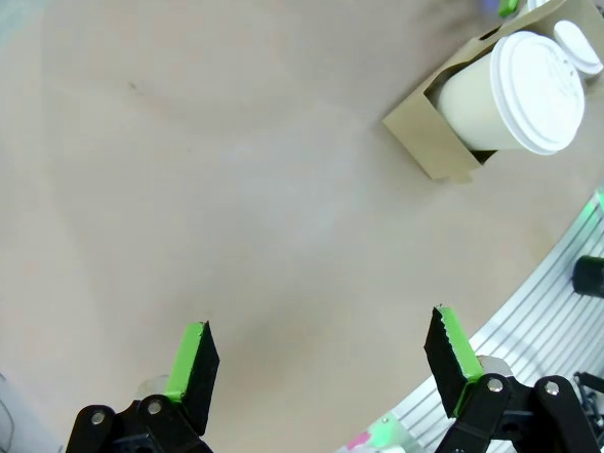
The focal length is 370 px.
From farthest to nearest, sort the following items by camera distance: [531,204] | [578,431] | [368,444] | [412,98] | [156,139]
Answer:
[368,444], [531,204], [156,139], [412,98], [578,431]

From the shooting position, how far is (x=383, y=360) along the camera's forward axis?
37.0cm

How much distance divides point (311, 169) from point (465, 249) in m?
0.192

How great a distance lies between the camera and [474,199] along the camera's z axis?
0.388 m

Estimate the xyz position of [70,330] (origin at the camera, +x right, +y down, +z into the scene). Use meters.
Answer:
(-0.237, 0.105, 0.318)

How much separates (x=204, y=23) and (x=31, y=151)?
0.227 meters

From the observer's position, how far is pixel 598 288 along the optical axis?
531 millimetres

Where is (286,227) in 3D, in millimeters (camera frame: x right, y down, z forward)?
(-15, 0, 354)

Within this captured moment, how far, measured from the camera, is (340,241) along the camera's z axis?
36.3cm

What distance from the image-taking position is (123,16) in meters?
0.326

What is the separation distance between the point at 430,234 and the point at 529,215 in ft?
0.491

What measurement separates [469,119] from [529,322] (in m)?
0.498

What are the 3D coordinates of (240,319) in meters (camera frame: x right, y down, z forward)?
(-0.059, 0.089, 0.347)

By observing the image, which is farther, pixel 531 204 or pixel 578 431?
pixel 531 204

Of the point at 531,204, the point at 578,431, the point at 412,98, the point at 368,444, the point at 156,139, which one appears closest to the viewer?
the point at 578,431

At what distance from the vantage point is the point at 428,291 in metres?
0.378

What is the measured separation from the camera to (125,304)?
329mm

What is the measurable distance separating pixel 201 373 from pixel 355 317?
269 mm

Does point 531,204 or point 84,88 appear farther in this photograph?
point 531,204

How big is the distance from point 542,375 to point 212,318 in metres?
0.634

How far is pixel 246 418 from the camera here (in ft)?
1.138

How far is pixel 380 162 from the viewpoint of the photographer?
1.212 feet

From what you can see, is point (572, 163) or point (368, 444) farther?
point (368, 444)
